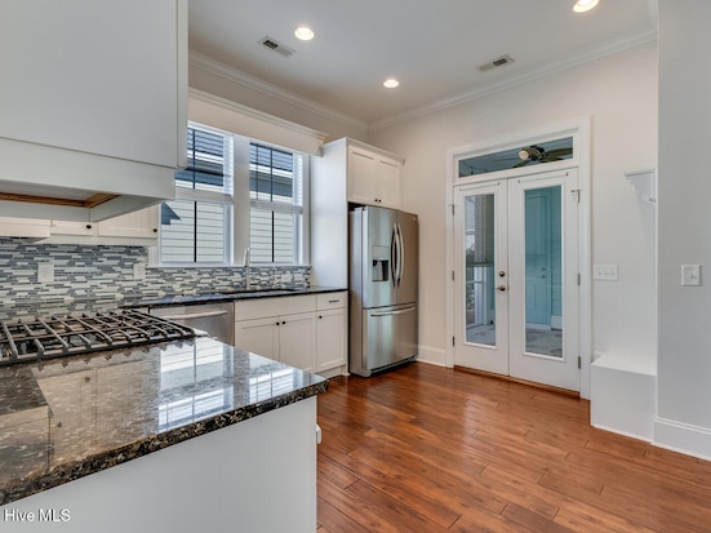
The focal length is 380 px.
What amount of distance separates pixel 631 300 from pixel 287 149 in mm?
3302

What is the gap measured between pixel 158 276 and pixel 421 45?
9.41 feet

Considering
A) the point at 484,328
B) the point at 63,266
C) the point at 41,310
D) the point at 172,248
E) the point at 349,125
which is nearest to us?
the point at 41,310

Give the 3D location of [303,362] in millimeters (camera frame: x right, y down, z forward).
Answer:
(-461, 861, 3446)

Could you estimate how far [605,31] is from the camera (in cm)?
290

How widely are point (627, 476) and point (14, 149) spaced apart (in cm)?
278

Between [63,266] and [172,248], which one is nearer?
[63,266]

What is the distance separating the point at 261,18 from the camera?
109 inches

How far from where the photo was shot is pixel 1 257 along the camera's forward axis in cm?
245

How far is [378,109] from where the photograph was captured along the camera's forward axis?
4.40m

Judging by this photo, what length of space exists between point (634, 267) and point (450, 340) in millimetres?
1818

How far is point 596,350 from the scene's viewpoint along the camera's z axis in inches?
123

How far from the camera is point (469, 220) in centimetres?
400

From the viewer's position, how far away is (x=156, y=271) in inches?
124

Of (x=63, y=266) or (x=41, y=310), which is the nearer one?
(x=41, y=310)

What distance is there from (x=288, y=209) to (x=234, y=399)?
343cm

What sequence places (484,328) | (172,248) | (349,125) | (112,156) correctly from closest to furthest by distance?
(112,156)
(172,248)
(484,328)
(349,125)

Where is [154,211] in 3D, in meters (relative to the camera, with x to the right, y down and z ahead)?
(-1.46, -0.40, 2.80)

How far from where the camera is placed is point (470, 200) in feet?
13.1

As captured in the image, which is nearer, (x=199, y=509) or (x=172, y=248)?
(x=199, y=509)

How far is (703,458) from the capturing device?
2156 mm

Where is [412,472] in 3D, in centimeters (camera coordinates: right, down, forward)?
(31, 113, 207)

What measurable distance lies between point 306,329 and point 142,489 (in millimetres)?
2786
